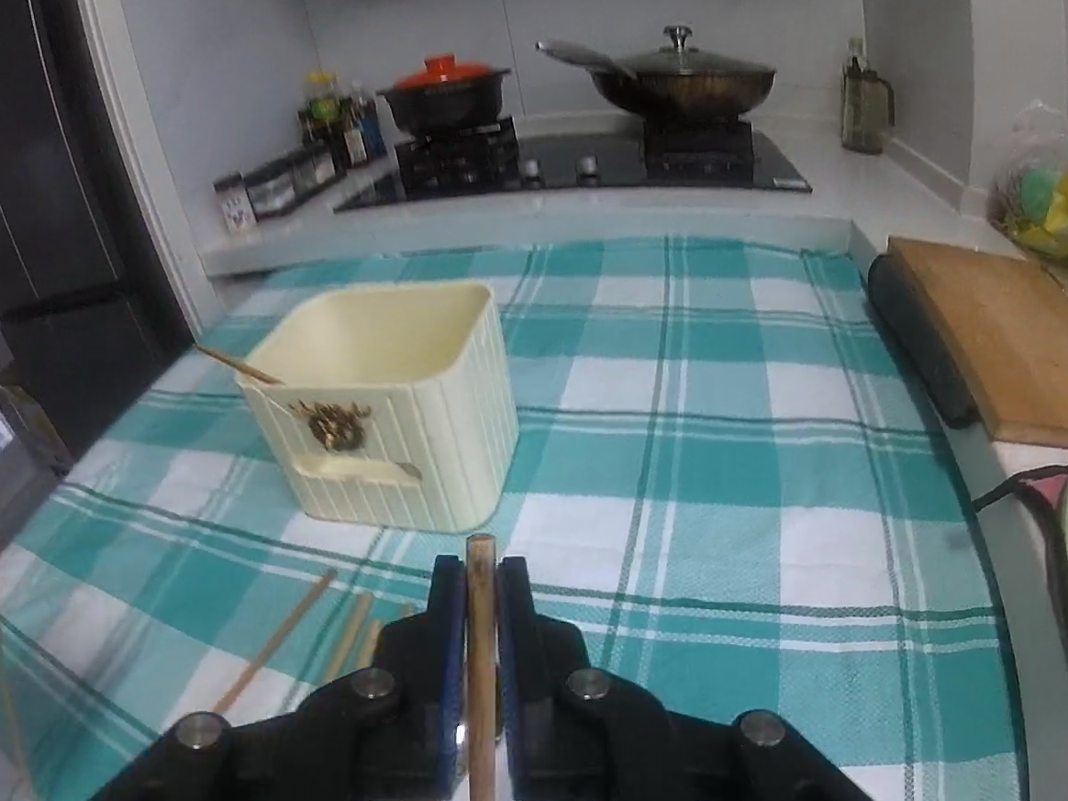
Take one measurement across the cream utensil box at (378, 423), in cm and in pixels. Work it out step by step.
Physical size ≈ 17.5 cm
Edge pixels: (371, 286), (384, 524)
Size in the image = √((384 − 371)² + (524 − 286)²) = 238 px
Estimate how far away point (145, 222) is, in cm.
78.1
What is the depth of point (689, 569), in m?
0.310
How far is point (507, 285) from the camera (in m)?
0.640
